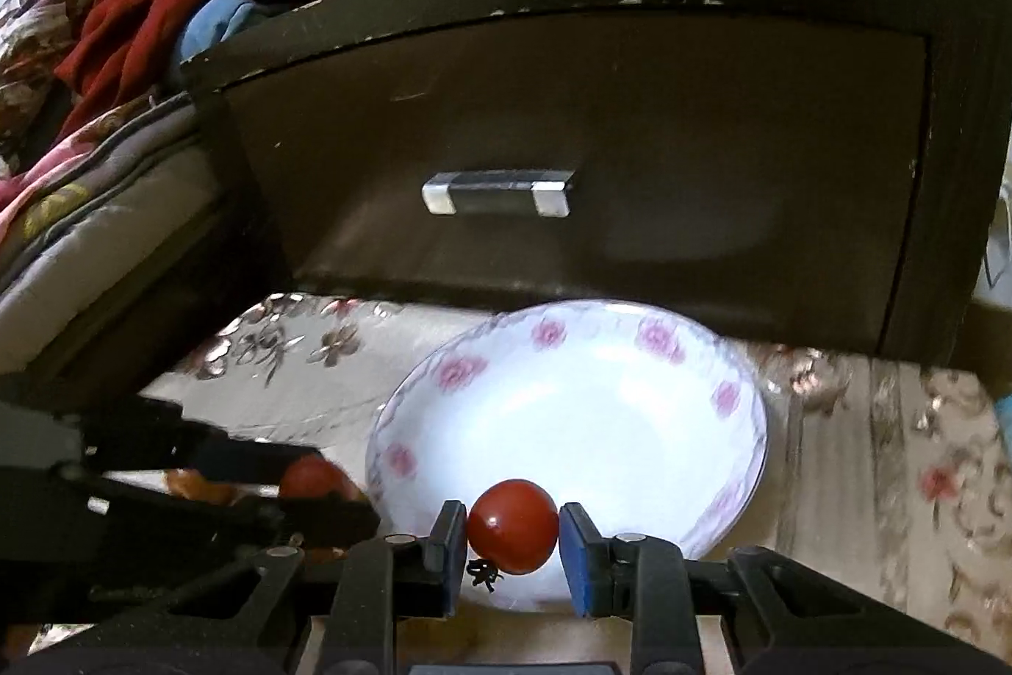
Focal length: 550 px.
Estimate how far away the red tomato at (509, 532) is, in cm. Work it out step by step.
Physical size: about 2.3 cm
Opposite edges: (490, 562), (540, 488)
Apparent size = sqrt((540 - 490)^2 + (562 - 488)^2) = 89 px
Depth = focal length * physical size / apparent size = 550 * 2.3 / 89 = 14.2 cm
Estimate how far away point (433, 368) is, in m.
0.293
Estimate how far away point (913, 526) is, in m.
0.191
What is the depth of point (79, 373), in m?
0.330
